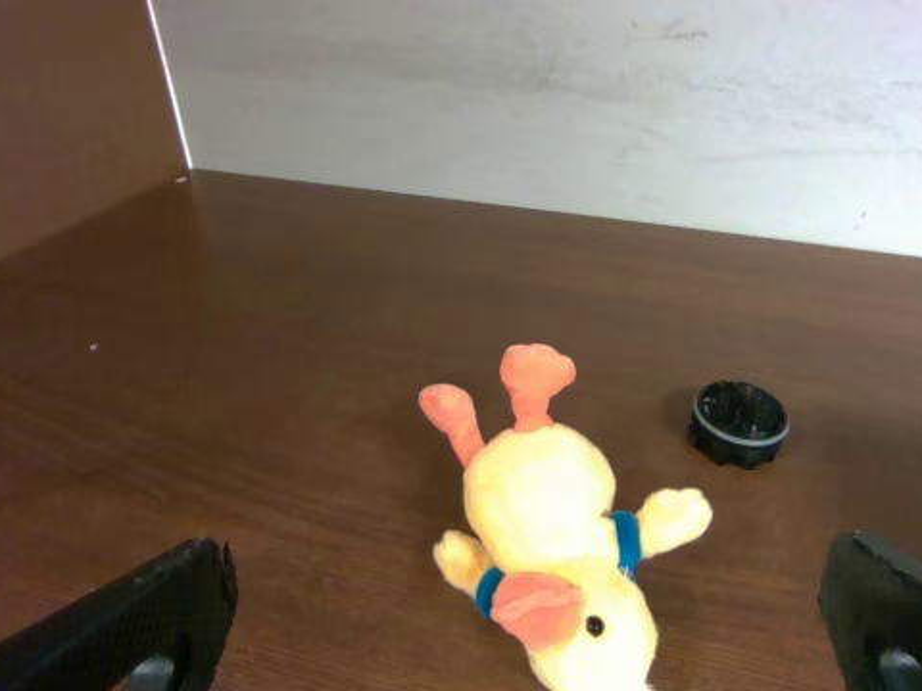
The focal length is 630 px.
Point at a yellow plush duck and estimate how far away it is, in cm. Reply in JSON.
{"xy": [544, 572], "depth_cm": 23.6}
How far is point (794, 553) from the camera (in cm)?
30.0
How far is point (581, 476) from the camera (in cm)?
26.3
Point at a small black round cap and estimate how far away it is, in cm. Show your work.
Location: (742, 425)
Opposite edges: (693, 416), (787, 433)
Size in the image = √((787 − 693)² + (433 − 416)²) = 96 px
Real size ≈ 5.1 cm
Depth = focal length × real size ÷ size in the image = 630 × 5.1 ÷ 96 = 33.5 cm
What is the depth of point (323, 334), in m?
0.440
